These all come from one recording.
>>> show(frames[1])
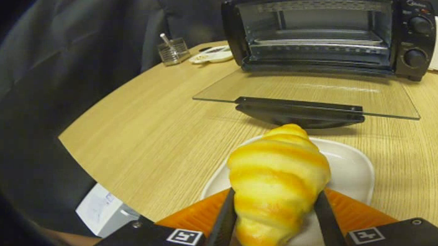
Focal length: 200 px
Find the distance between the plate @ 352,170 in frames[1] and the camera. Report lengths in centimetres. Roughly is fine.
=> 16 centimeters.
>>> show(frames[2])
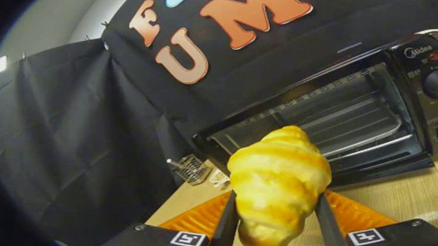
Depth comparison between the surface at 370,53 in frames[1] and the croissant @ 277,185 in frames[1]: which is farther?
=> The surface at 370,53 in frames[1].
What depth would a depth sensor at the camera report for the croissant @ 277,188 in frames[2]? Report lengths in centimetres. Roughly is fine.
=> 12 centimeters.
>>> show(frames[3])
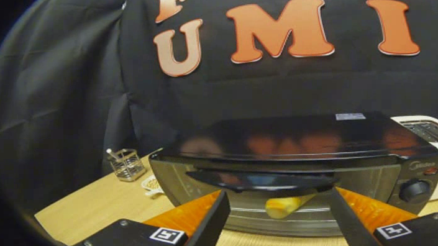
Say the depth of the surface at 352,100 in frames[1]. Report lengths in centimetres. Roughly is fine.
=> 25 centimeters.
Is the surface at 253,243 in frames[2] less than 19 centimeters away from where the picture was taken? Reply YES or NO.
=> YES.
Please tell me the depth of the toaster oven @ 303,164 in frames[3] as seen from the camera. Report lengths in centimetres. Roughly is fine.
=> 19 centimeters.
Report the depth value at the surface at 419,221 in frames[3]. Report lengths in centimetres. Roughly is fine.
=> 5 centimeters.
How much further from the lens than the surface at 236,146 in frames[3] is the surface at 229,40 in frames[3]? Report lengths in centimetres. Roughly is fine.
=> 37 centimeters.
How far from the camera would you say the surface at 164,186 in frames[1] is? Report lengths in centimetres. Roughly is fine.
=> 23 centimeters.
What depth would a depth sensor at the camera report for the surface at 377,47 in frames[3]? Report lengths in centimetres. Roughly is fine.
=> 42 centimeters.
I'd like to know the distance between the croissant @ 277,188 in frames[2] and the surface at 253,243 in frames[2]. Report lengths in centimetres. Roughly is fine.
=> 5 centimeters.
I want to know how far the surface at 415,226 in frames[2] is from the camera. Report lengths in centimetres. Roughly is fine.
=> 4 centimeters.
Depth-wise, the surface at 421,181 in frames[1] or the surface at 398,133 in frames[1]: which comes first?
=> The surface at 421,181 in frames[1].
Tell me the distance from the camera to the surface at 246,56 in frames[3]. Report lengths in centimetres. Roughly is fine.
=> 64 centimeters.
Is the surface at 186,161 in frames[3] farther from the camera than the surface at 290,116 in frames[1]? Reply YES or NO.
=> YES.
